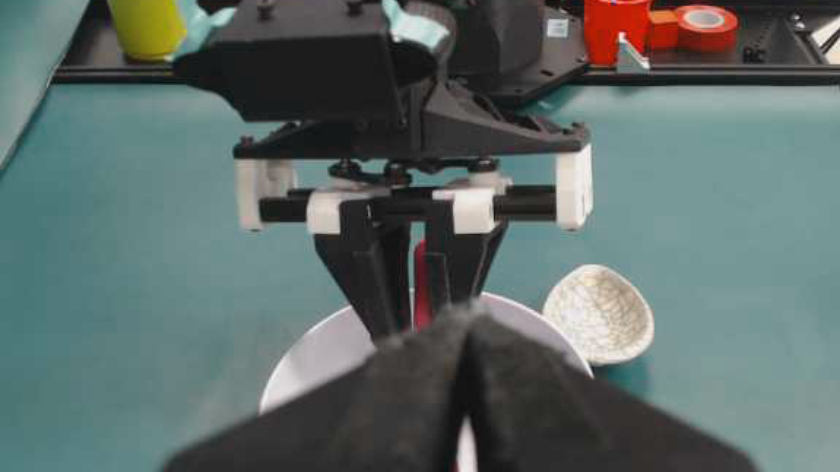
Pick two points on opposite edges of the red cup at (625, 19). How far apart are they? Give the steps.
Actual span ≈ 6.0 cm
Edge pixels: (583, 19), (650, 19)
Apparent span = 650 − 583 = 67 px
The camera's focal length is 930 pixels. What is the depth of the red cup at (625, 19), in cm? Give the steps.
Depth = focal length × actual span ÷ apparent span = 930 × 6.0 ÷ 67 = 83.3 cm
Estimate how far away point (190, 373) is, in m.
0.540
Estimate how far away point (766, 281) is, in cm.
59.9
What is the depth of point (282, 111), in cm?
29.0
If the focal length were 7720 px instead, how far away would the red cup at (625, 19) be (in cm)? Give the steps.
Depth = focal length × actual span ÷ apparent span = 7720 × 6.0 ÷ 67 = 691.3 cm
